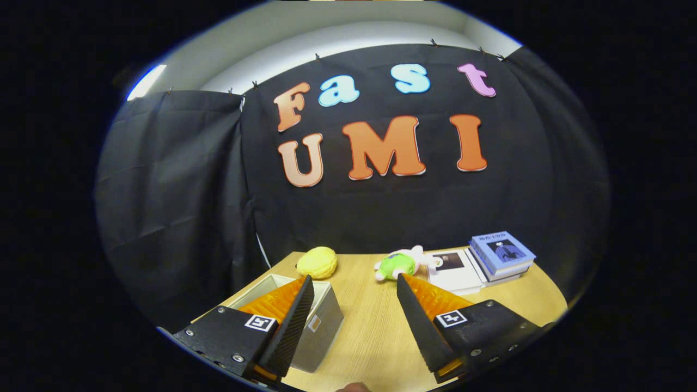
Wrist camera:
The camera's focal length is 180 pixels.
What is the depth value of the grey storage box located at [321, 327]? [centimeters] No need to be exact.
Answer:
It's about 27 cm away.
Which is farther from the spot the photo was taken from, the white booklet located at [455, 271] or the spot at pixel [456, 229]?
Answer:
The spot at pixel [456, 229] is deeper.
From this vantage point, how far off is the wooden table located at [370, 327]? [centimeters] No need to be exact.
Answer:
35 cm or so.
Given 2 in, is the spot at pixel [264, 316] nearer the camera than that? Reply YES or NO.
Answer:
NO
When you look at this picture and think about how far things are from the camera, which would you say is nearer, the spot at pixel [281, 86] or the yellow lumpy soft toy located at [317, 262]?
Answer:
That's the yellow lumpy soft toy located at [317, 262].
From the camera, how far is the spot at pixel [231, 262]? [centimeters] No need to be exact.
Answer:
85 cm, roughly.
